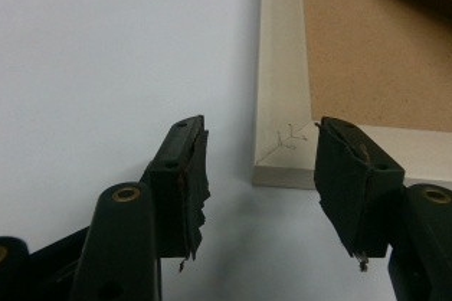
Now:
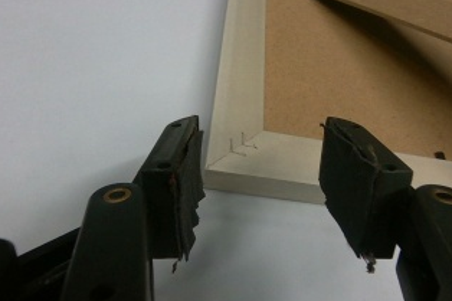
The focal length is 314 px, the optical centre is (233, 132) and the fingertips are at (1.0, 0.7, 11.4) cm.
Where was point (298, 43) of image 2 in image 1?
[341, 24]
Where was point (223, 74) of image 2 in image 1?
[266, 66]
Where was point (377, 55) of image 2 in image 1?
[429, 28]
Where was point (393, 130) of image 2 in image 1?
out of view
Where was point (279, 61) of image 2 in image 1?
[322, 45]
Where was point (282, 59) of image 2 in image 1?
[325, 43]
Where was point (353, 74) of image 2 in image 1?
[405, 51]
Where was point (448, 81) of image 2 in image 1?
out of view
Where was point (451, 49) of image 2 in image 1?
out of view
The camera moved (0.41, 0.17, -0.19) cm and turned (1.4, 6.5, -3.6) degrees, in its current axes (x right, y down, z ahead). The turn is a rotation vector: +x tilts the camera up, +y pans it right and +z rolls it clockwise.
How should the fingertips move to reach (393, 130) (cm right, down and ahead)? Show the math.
Match in image 1: out of view, so can't triangulate
Depth by eye ≈ 16.0 cm
Right of the camera = (x − centre x) × depth / focal length = (393 − 233) × 16.0 / 314 = 8.2 cm
Down from the camera = (y − centre y) × depth / focal length = (130 − 132) × 16.0 / 314 = -0.1 cm
From the fingertips = (right, down, depth) − fingertips = (8.2, -0.1, 16.0) − (1.0, 0.7, 11.4) = (7.2, -0.8, 4.6) cm
If I closed now, would that point be between the fingertips? no
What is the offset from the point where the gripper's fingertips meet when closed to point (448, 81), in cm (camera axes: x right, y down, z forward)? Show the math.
Match in image 1: out of view, so can't triangulate
Depth by eye ≈ 18.5 cm
Right of the camera ≈ 12.8 cm
Down from the camera ≈ -3.1 cm
From the fingertips = (right, down, depth) − fingertips = (12.8, -3.1, 18.5) − (1.0, 0.7, 11.4) = (11.8, -3.8, 7.1) cm
If I closed now, would that point be between the fingertips? no
